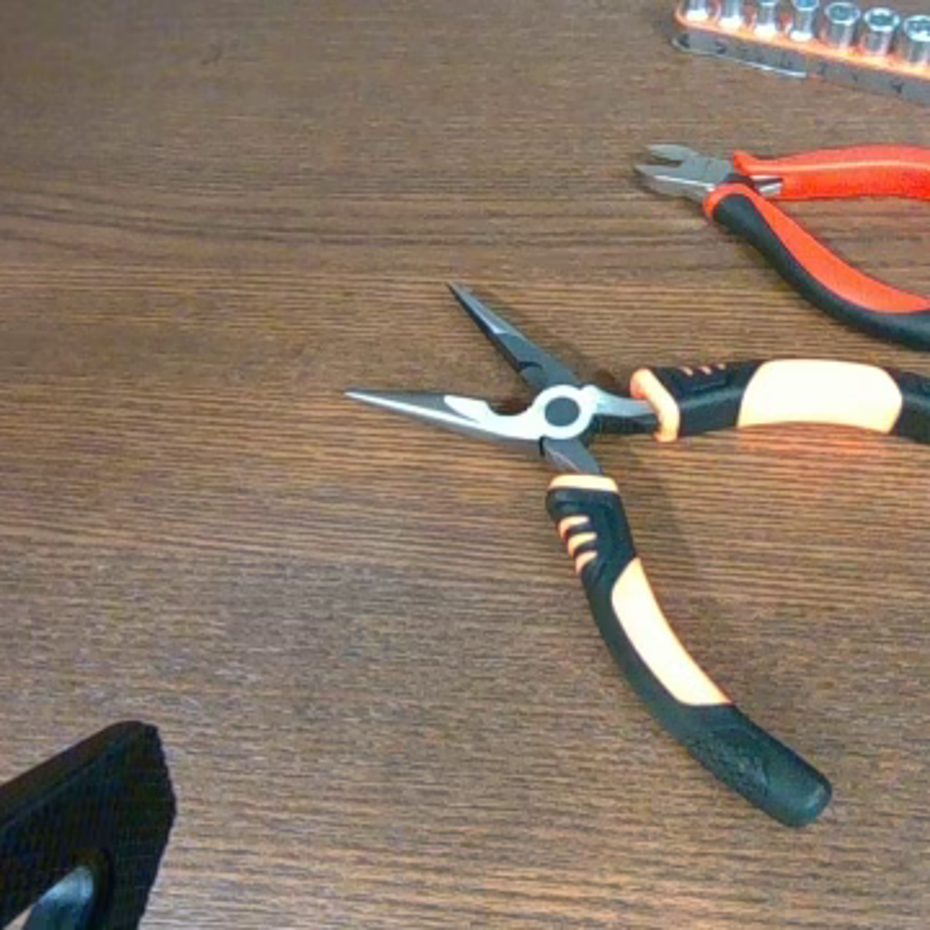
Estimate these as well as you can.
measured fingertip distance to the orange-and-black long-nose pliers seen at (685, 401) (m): 0.128
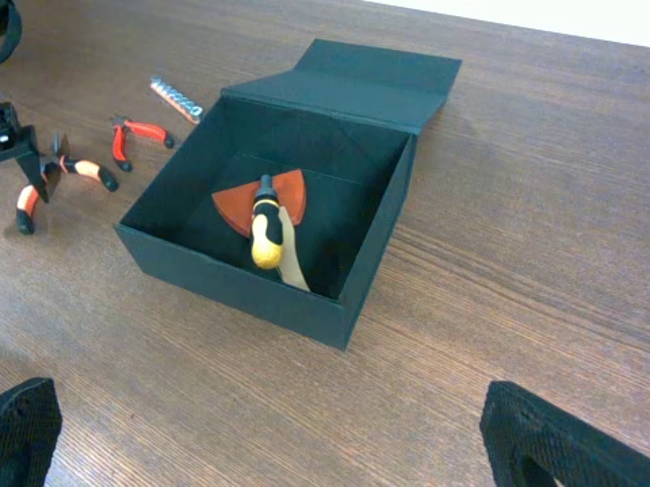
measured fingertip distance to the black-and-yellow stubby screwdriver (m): 0.305
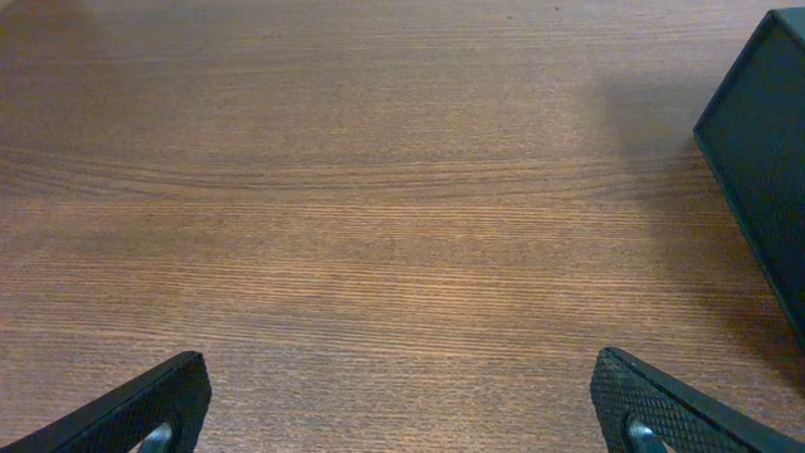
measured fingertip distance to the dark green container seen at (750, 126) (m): 0.251
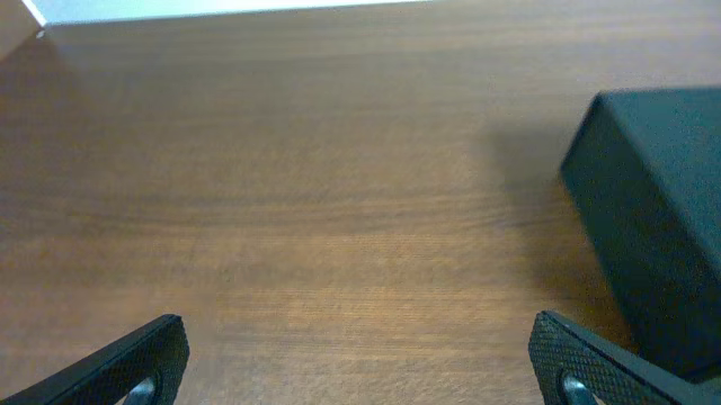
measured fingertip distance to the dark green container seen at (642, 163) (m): 0.221
